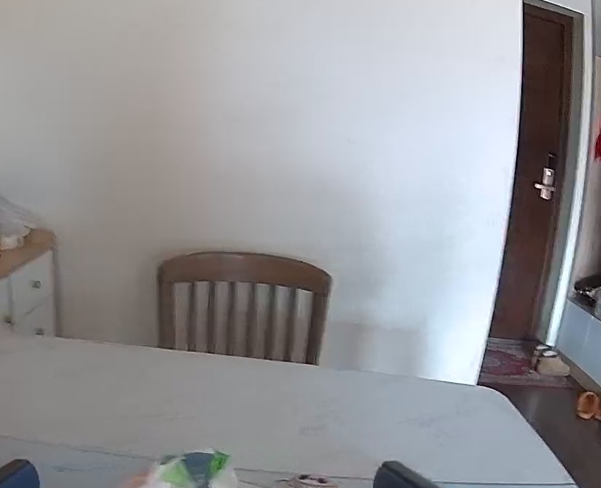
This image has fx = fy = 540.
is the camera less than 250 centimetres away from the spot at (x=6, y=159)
yep
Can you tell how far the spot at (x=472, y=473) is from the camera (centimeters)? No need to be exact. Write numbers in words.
fifty-nine centimetres
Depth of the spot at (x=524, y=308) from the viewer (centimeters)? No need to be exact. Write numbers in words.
three hundred twenty centimetres
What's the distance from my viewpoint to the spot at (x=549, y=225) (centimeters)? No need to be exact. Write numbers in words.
three hundred twelve centimetres
